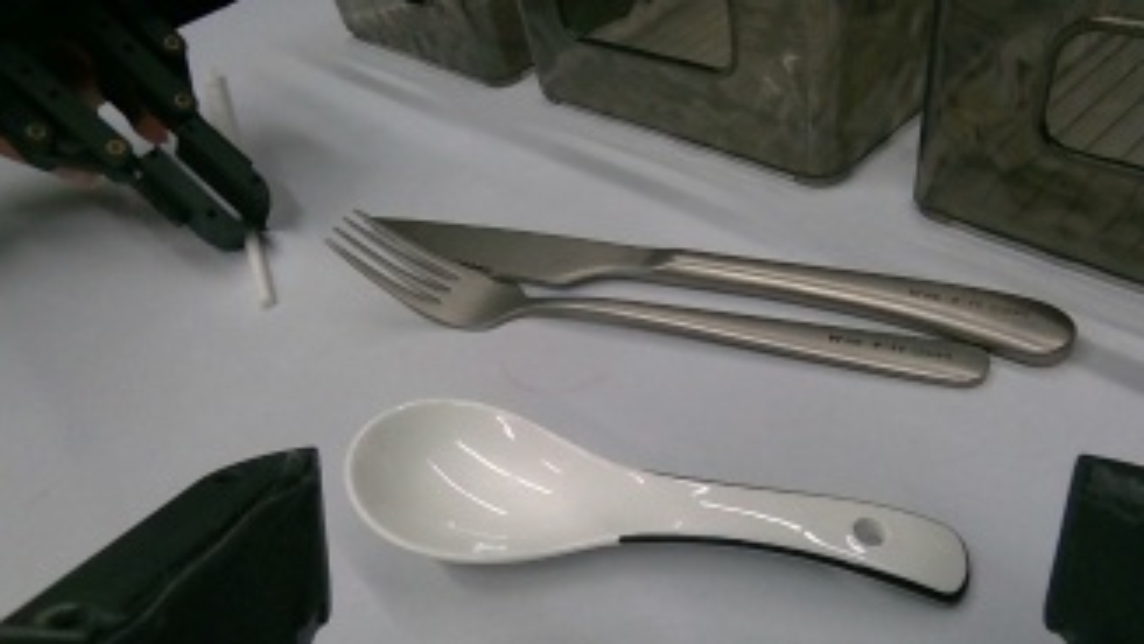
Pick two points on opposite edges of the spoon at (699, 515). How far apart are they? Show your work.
Real span ≈ 13.3 cm
Edge pixels: (347, 465), (963, 553)
Span in the image = √((963 - 347)² + (553 - 465)²) = 622 px
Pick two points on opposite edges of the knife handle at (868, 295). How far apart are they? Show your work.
Real span ≈ 10.7 cm
Edge pixels: (673, 252), (1073, 340)
Span in the image = √((1073 - 673)² + (340 - 252)²) = 410 px
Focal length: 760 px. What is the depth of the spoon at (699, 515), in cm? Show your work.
Depth = focal length · real span / span in the image = 760 · 13.3 / 622 = 16.3 cm
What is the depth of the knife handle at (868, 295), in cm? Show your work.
Depth = focal length · real span / span in the image = 760 · 10.7 / 410 = 19.8 cm
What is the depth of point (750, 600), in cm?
15.5
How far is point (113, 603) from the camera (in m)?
0.056
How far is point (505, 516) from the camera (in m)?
0.179
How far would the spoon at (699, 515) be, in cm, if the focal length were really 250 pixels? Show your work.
Depth = focal length · real span / span in the image = 250 · 13.3 / 622 = 5.3 cm
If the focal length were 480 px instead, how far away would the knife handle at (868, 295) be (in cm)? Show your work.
Depth = focal length · real span / span in the image = 480 · 10.7 / 410 = 12.5 cm
